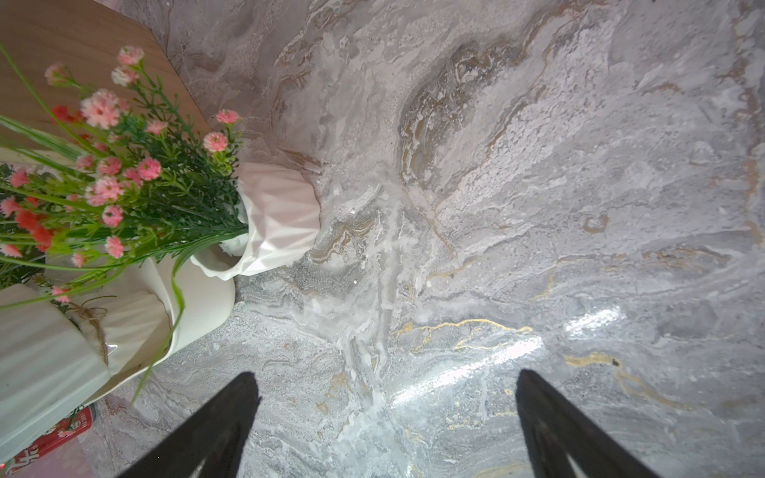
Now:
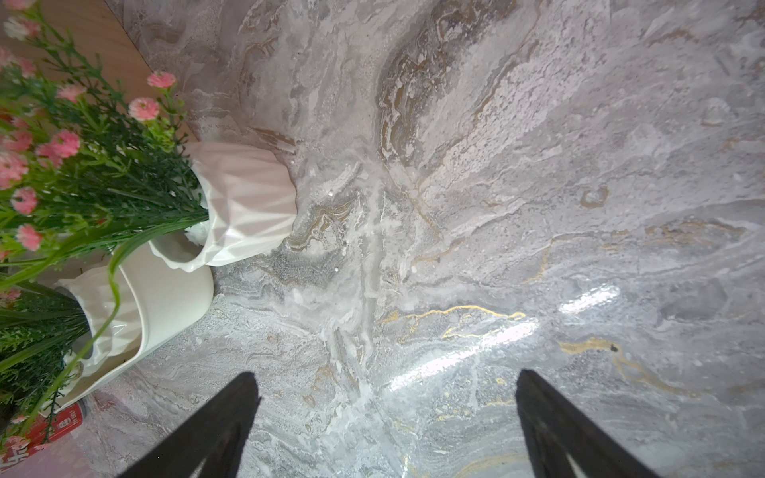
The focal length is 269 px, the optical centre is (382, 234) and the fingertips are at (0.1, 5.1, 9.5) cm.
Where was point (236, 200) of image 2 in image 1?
[271, 216]
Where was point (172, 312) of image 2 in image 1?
[198, 318]
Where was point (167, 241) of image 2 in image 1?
[205, 251]
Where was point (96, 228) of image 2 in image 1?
[160, 240]
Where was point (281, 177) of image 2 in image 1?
[308, 195]
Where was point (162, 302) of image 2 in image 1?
[190, 308]
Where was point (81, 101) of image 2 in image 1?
[162, 133]
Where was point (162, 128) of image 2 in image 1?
[224, 156]
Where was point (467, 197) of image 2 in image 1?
[480, 219]
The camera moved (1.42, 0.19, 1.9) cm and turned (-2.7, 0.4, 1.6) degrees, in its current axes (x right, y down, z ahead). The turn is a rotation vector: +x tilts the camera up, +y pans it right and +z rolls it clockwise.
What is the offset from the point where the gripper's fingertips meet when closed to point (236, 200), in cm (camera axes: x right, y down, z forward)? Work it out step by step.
In image 1: (271, 216)
Lens distortion: small
Without the rotation = (271, 216) rotated by (2.7, -0.4, -1.6) degrees = (268, 206)
Shift in x = 268 - 236 = 32 px
Pixels from centre = 268 - 382 = -114 px
Depth = (focal length * move right - pixels from centre * move ahead) / shift = (269 * 1.42 - (-114) * 1.9) / 32 = (381.98 - (-216.6)) / 32 = 598.58 / 32 = 18.7 cm
Right of the camera ~ -10.2 cm
Down from the camera ~ -2.2 cm
Offset = (right, down, depth) - fingertips = (-10.2, -2.2, 18.7) - (0.1, 5.1, 9.5) = (-10.3, -7.3, 9.2) cm
Between the fingers? no
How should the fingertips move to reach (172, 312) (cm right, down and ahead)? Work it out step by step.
In image 1: (198, 318)
Lens distortion: small
Without the rotation = (198, 318) rotated by (2.7, -0.4, -1.6) degrees = (200, 310)
Shift in x = 200 - 172 = 28 px
Pixels from centre = 200 - 382 = -182 px
Depth = (focal length * move right - pixels from centre * move ahead) / shift = (269 * 1.42 - (-182) * 1.9) / 28 = (381.98 - (-345.8)) / 28 = 727.78 / 28 = 26.0 cm
Right of the camera ~ -20.4 cm
Down from the camera ~ 7.0 cm
Offset = (right, down, depth) - fingertips = (-20.4, 7.0, 26.0) - (0.1, 5.1, 9.5) = (-20.5, 1.9, 16.5) cm
Between the fingers? no
